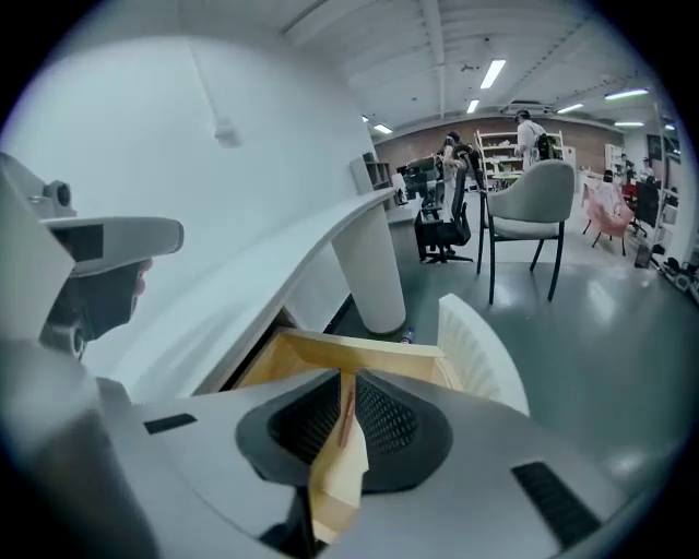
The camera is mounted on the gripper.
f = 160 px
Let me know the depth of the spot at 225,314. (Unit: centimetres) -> About 14.3 centimetres from the camera.
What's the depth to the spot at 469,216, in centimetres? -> I'd estimate 255.6 centimetres.
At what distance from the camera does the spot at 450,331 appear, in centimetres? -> That's 13.5 centimetres.
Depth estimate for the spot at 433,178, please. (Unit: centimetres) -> Estimated at 290.9 centimetres.
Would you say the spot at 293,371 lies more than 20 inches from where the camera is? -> No
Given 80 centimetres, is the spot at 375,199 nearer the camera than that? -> Yes
